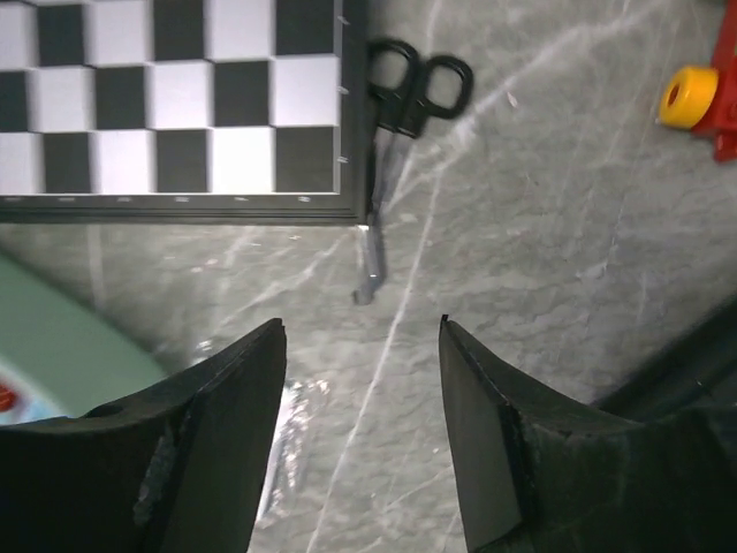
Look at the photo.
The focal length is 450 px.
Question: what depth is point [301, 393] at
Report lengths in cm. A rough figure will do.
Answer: It's about 27 centimeters away.

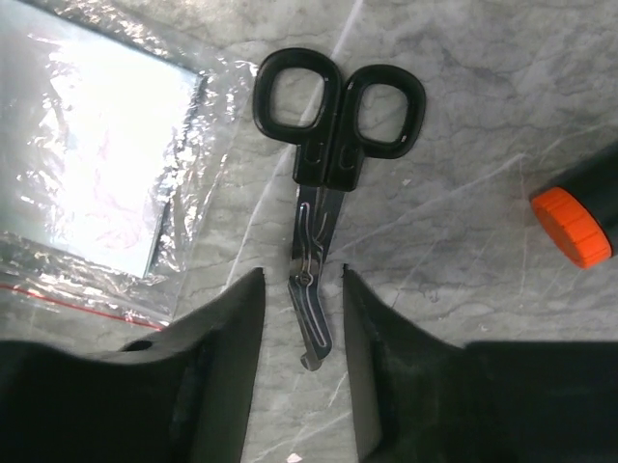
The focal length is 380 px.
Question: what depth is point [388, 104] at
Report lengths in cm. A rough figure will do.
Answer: It's about 14 centimeters away.

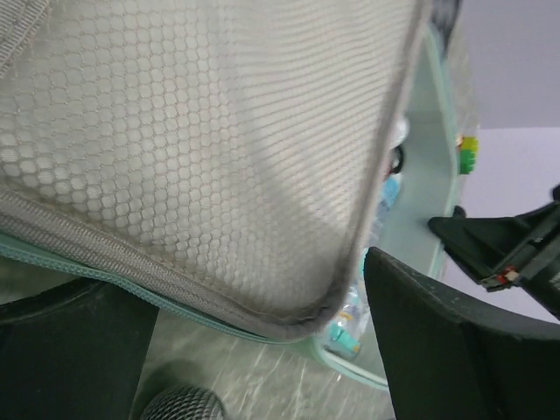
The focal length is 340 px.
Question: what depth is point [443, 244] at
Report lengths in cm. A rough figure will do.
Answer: It's about 37 centimeters away.

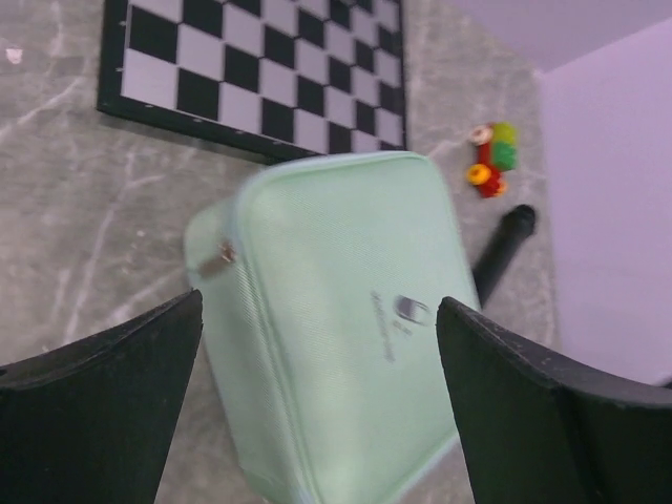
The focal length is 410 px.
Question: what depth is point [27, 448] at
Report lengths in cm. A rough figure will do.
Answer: It's about 7 centimeters away.

